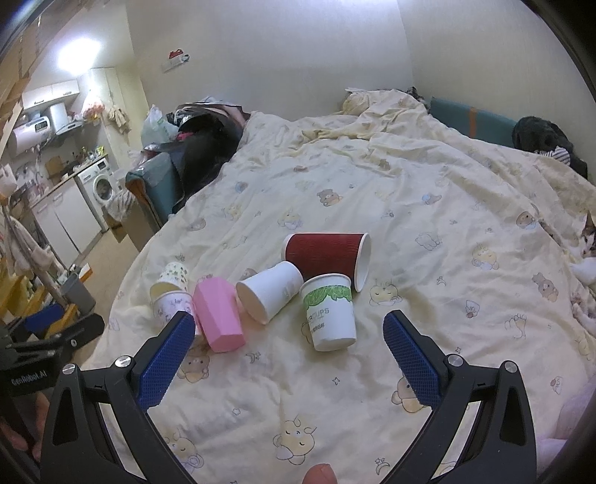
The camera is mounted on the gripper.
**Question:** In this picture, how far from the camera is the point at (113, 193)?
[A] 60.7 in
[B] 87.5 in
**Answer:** [B] 87.5 in

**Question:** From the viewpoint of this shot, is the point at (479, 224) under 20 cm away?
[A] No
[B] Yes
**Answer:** [A] No

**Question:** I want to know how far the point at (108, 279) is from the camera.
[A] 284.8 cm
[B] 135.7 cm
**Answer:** [B] 135.7 cm

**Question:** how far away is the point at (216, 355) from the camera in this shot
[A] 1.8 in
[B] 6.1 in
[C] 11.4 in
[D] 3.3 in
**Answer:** [C] 11.4 in

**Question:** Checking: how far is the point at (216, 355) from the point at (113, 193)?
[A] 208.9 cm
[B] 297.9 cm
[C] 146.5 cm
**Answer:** [B] 297.9 cm

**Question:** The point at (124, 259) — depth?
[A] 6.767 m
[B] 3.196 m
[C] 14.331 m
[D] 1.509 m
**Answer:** [D] 1.509 m

